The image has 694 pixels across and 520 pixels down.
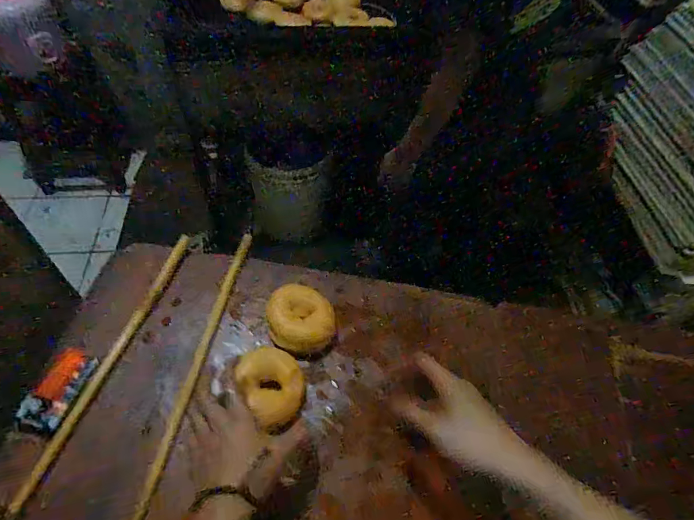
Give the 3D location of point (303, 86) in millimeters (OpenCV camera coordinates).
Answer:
(-65, -261, 657)

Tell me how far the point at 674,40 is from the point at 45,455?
0.762 metres

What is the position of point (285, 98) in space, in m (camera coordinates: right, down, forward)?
(-0.095, -0.249, 0.674)

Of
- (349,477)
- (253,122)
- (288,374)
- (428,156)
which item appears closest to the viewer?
(349,477)

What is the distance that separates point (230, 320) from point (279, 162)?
0.257 metres

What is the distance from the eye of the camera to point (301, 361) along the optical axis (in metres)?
0.583

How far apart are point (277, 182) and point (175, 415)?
1.209ft

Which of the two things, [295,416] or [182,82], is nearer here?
[295,416]

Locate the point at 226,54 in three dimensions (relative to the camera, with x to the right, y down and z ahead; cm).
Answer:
(-18.2, -31.0, 65.8)

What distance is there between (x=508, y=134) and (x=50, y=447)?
26.12 inches

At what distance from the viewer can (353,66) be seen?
2.050 feet

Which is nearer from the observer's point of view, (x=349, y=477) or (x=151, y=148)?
(x=349, y=477)

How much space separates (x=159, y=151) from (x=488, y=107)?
486 millimetres

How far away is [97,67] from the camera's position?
0.604m

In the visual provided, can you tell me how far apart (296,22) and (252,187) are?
250 mm

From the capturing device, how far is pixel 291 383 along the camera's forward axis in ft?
1.830

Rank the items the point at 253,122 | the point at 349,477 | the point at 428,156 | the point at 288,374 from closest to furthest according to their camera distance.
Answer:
the point at 349,477, the point at 288,374, the point at 428,156, the point at 253,122

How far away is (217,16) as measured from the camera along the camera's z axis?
633 millimetres

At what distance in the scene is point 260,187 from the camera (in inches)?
27.58

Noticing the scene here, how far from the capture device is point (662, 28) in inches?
15.08

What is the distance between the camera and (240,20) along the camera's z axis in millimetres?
637

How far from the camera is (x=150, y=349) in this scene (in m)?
0.600

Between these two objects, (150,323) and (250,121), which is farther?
(250,121)
